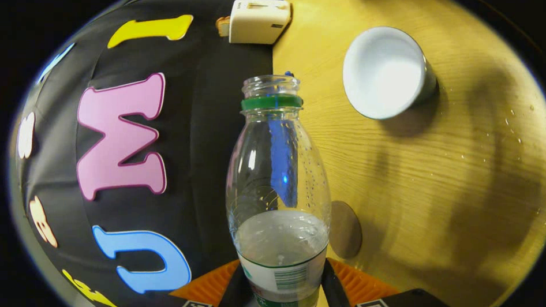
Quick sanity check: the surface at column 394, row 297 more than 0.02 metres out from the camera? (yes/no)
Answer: yes
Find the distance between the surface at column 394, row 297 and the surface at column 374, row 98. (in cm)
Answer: Roughly 13.3 centimetres.
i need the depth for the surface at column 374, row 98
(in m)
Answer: That's 0.106 metres.
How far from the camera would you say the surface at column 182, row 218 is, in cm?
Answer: Estimated at 43.8 centimetres.
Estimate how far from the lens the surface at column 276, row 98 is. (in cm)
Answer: 8.6 centimetres or so.
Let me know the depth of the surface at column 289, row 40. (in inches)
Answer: It's 16.3 inches away.
